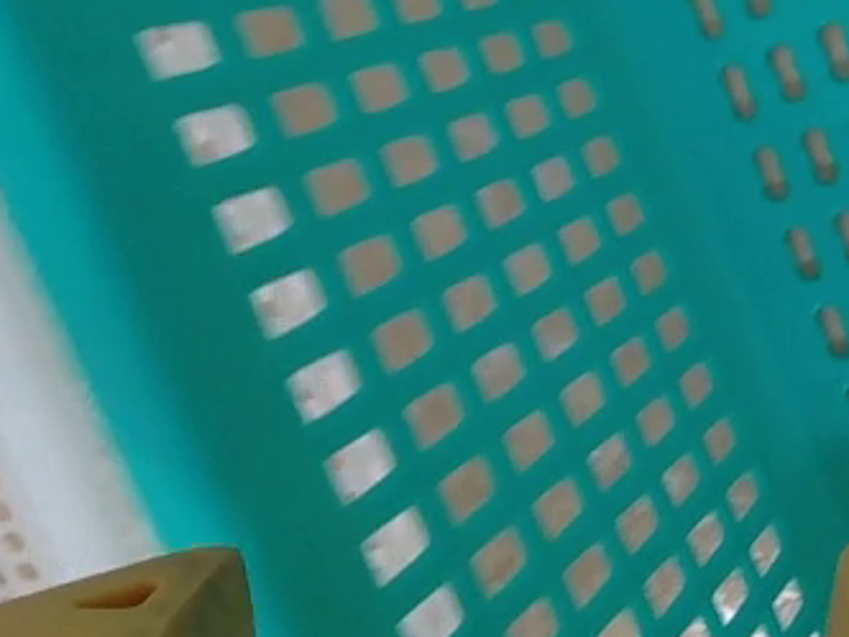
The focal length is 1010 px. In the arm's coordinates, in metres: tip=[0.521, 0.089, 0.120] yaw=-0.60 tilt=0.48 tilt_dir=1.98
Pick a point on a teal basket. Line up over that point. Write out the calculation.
Teal basket: pixel (627, 113)
Going straight down, the gripper lands at: (771, 303)
Error right in the picture ≈ -0.027 m
Error up in the picture ≈ 0.034 m
Picture right, in the arm's axes = (cos(yaw), sin(yaw)) = (cos(-0.60), sin(-0.60)) = (0.825, -0.565)
Picture up, in the arm's axes = (-sin(yaw), cos(yaw)) = (0.565, 0.825)
Move = error right * picture right + error up * picture up = -0.027 * (0.825, -0.565) + 0.034 * (0.565, 0.825) = (-0.003, 0.043) m
Goal = tip + move = (0.521, 0.089) + (-0.003, 0.043) = (0.518, 0.132) m
Length of the move = sqrt((-0.003)^2 + 0.043^2) = 0.043 m
Lined up before moving (within 0.02 m)? 0.043 >= 0.02, so no
